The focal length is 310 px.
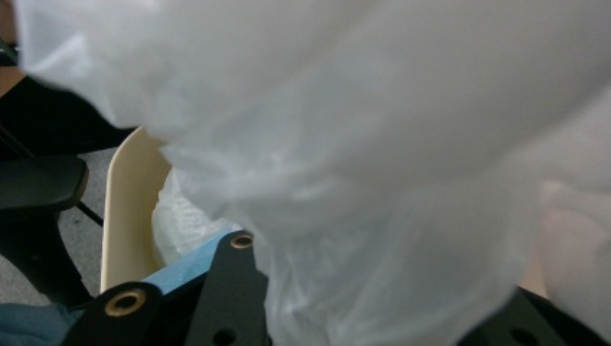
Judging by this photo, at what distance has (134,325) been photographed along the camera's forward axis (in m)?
0.061

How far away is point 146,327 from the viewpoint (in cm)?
6.1

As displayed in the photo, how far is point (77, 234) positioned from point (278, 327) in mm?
1388

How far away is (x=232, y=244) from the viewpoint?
0.082 m

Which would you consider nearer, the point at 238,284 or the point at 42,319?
the point at 238,284

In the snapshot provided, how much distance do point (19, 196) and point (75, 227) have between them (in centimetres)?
96.3

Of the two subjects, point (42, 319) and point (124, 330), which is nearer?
point (124, 330)

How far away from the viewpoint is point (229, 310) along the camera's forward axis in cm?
6.3

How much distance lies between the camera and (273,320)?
0.062m

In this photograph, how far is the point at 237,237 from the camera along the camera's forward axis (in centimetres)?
8.5

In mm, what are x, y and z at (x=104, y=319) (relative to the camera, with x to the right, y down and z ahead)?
(-40, 30, 63)

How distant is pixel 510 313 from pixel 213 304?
61 millimetres

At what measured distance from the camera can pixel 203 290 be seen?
0.068 m

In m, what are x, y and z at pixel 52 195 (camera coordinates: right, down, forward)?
(-0.307, 0.028, 0.378)

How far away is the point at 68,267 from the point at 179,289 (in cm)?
55.4

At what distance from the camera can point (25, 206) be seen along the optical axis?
36.9 centimetres

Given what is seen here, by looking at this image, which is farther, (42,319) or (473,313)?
(42,319)

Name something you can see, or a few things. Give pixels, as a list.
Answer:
- bag (375, 144)
